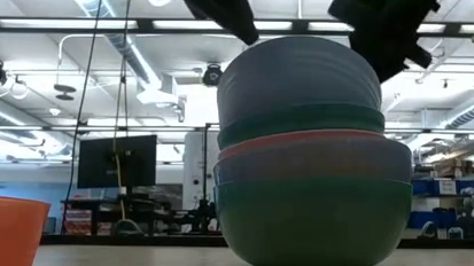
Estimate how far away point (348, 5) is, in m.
0.42
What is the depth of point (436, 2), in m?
0.45
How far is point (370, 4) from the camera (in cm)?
47.3
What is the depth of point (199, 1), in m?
0.33
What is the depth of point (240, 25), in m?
0.32
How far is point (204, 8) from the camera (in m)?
0.33
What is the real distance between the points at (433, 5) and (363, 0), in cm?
8.5
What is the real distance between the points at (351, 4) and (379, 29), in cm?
4.2
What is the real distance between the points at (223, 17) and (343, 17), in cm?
17.1
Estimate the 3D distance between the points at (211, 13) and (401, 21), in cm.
25.4
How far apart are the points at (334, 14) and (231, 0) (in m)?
0.21
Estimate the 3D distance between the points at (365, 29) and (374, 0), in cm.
8.5
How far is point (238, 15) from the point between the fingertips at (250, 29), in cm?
2.5
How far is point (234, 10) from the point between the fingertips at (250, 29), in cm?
2.7
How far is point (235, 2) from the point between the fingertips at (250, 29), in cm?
2.9
